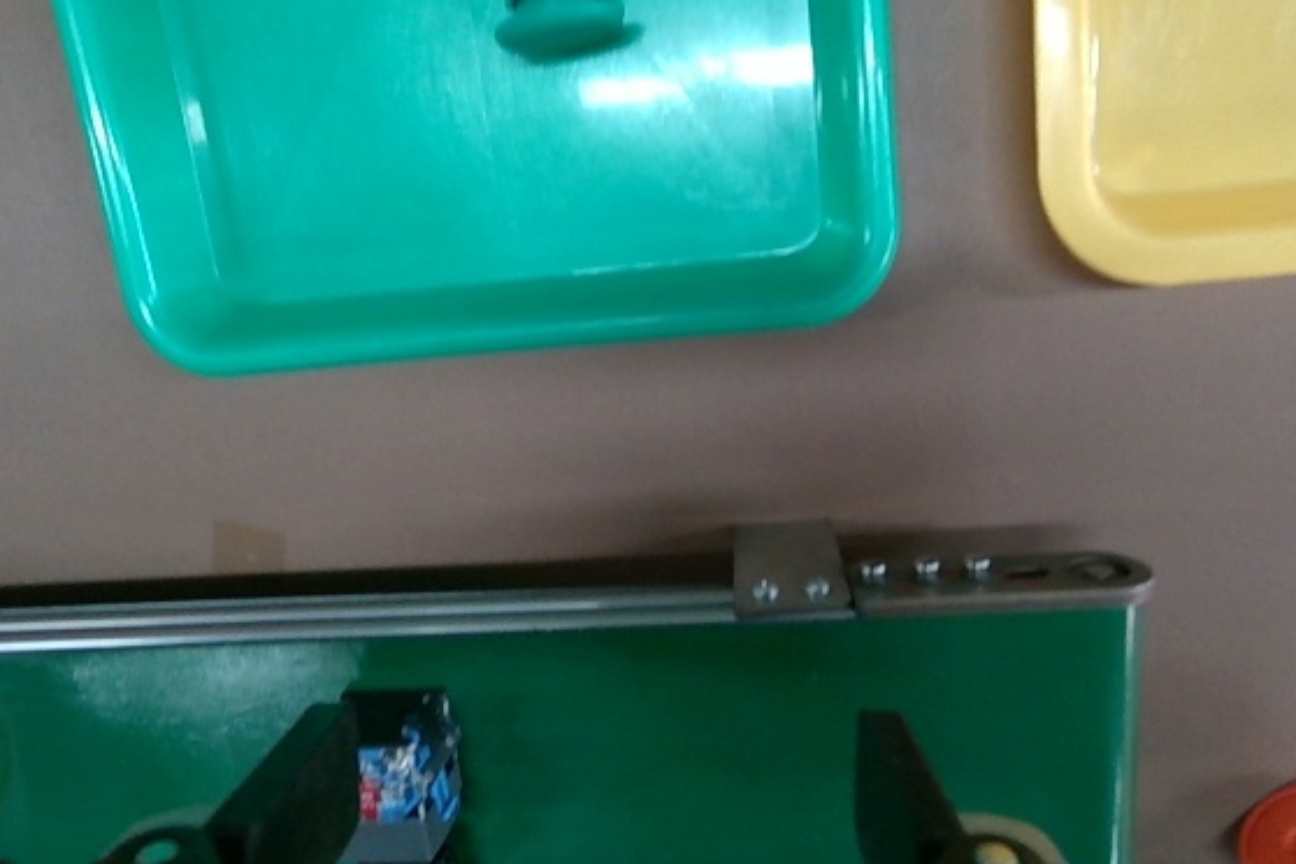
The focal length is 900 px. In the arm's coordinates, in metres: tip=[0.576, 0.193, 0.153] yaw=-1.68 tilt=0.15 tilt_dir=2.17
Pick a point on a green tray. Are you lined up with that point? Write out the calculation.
Green tray: at (340, 180)
Where the gripper would land: (690, 485)
Error right in the image ≈ -0.117 m
Error up in the image ≈ 0.107 m
Image right, in the arm's axes = (cos(yaw), sin(yaw)) = (cos(-1.68), sin(-1.68)) = (-0.109, -0.994)
Image up, in the arm's axes = (-sin(yaw), cos(yaw)) = (0.994, -0.109)
Move = error right × image right + error up × image up = -0.117 × (-0.109, -0.994) + 0.107 × (0.994, -0.109) = (0.119, 0.105) m
New position = tip + move = (0.576, 0.193) + (0.119, 0.105) = (0.695, 0.298) m
Length of the move = √(0.119² + 0.105²) = 0.159 m
Lined up (within 0.02 m)? 0.159 ≥ 0.02, so no
